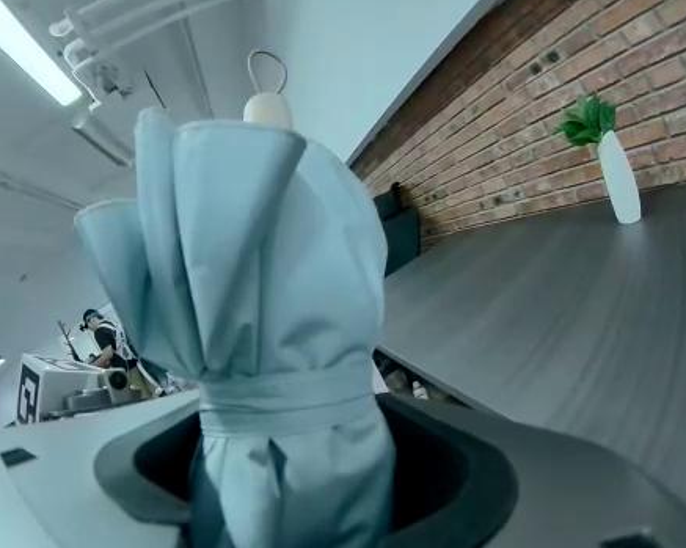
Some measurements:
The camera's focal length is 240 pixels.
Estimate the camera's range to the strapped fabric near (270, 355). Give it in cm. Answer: 7.2 centimeters
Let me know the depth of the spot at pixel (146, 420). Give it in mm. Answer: 56 millimeters
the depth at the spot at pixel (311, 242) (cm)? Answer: 8.2 centimeters
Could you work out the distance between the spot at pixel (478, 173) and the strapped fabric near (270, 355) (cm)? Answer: 117.6 centimeters
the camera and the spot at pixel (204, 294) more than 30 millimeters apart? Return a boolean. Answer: True
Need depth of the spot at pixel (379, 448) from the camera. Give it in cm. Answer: 7.5 centimeters
